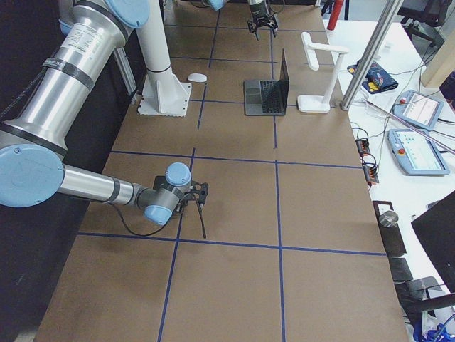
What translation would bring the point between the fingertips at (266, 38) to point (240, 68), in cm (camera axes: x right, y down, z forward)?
-10.9, 2.2, 34.9
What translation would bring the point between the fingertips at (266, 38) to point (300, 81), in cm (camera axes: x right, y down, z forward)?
24.8, 12.4, 28.0
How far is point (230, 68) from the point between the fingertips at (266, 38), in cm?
39.5
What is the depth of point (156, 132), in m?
1.35
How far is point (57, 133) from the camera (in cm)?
50.7
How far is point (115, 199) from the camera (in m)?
0.79
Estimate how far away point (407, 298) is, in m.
0.99
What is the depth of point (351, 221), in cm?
106.7
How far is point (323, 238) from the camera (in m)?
1.03
